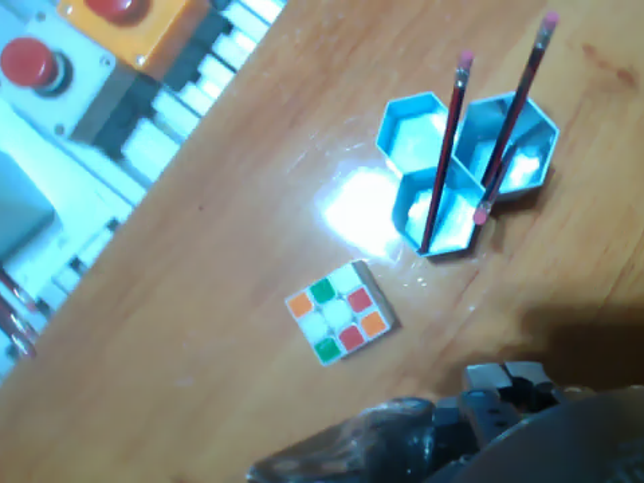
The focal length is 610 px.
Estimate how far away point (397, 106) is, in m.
0.446
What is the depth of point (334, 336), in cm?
42.0
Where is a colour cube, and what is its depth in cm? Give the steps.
Location: (340, 309)
Endpoints: (304, 334), (378, 291)
Size in pixels = sqrt((378 - 304)^2 + (334 - 291)^2) = 86 px
True size ≈ 6.1 cm
Depth = focal length * true size / size in pixels = 610 * 6.1 / 86 = 43.3 cm
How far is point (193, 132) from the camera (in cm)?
47.4
